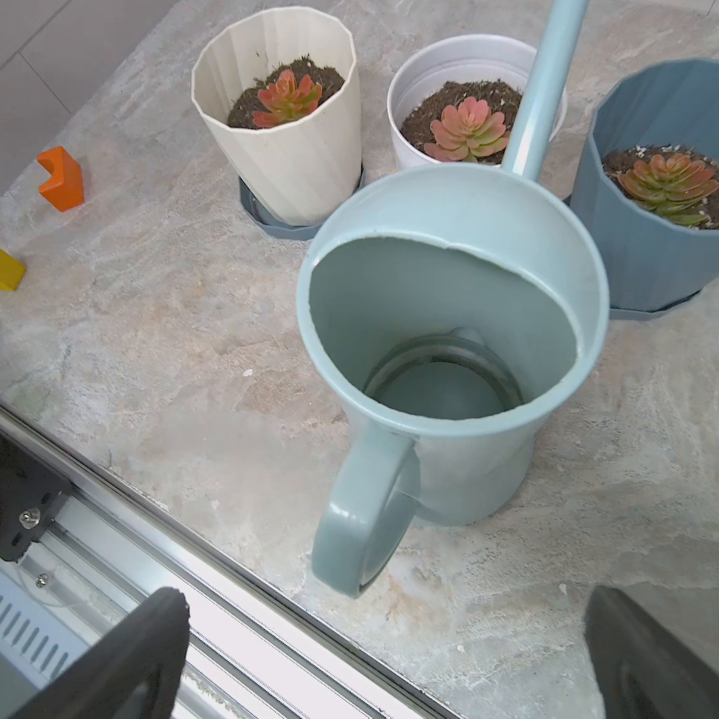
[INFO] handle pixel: (x=360, y=510)
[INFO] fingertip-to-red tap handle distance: Not found
